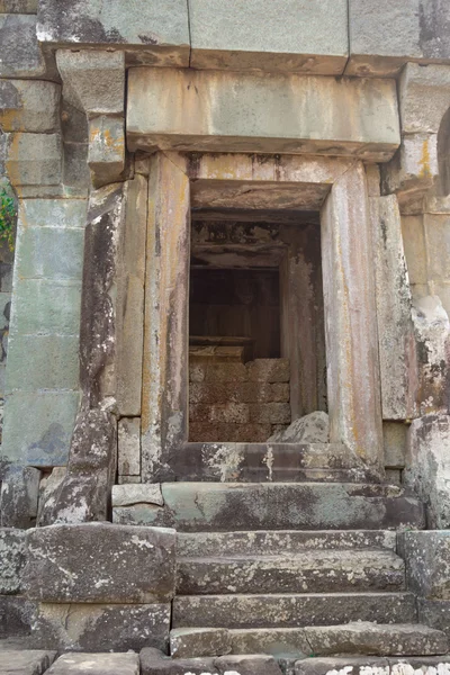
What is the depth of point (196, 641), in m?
3.207
